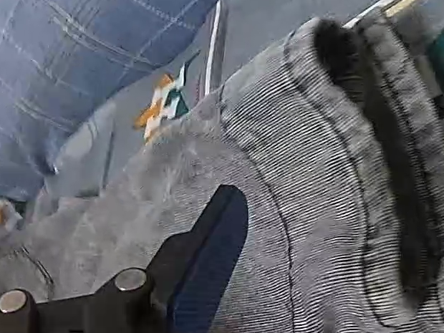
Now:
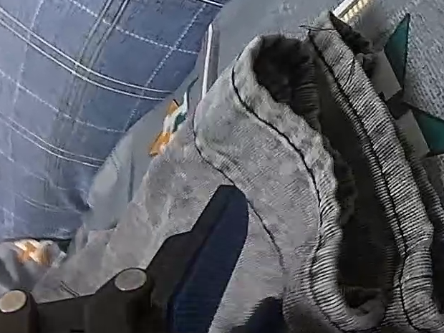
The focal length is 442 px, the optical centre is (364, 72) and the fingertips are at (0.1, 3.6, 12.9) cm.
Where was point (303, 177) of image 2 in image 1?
[342, 166]
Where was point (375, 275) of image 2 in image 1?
[413, 272]
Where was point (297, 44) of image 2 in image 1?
[347, 33]
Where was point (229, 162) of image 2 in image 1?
[256, 142]
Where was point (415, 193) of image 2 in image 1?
out of view
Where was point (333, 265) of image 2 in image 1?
[394, 254]
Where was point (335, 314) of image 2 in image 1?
[387, 304]
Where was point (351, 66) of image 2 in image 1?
[404, 64]
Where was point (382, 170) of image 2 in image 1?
[424, 169]
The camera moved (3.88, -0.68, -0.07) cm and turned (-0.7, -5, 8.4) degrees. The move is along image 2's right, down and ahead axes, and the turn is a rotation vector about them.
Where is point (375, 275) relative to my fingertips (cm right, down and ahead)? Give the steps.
Same point in image 1: (413, 272)
Lens distortion: significant, but it mostly cancels in the depth
Corrected for the turn = (413, 272) rotated by (0.7, 5, -8.4) degrees = (481, 257)
Shift in x = 481 - 375 = 106 px
Pixels from centre = 481 - 364 = 117 px
Depth = (focal length * move right - pixels from centre * move ahead) / shift = (442 * 3.88 - 117 * (-0.07)) / 106 = (1714.96 - (-8.19)) / 106 = 1723.15 / 106 = 16.3 cm
Right of the camera ≈ 0.4 cm
Down from the camera ≈ 8.0 cm
Offset = (right, down, depth) - fingertips = (0.4, 8.0, 16.3) - (0.1, 3.6, 12.9) = (0.3, 4.4, 3.4) cm
If I closed now, would that point be between the fingertips? no
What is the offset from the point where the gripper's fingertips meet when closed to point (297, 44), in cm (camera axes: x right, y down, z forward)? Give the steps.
Same point in image 1: (347, 33)
Lens distortion: small
Corrected for the turn = (347, 33) rotated by (0.7, 5, -8.4) degrees = (380, 28)
Shift in x = 380 - 297 = 83 px
Pixels from centre = 380 - 364 = 16 px
Depth = (focal length * move right - pixels from centre * move ahead) / shift = (442 * 3.88 - 16 * (-0.07)) / 83 = (1714.96 - (-1.12)) / 83 = 1716.08 / 83 = 20.7 cm
Right of the camera = (x - centre x) * depth / focal length = (297 - 364) * 20.7 / 442 = -3.1 cm
Down from the camera = (y - centre y) * depth / focal length = (44 - 72) * 20.7 / 442 = -1.3 cm
Offset = (right, down, depth) - fingertips = (-3.1, -1.3, 20.7) - (0.1, 3.6, 12.9) = (-3.2, -4.9, 7.8) cm
If I closed now, would that point be between the fingertips? no
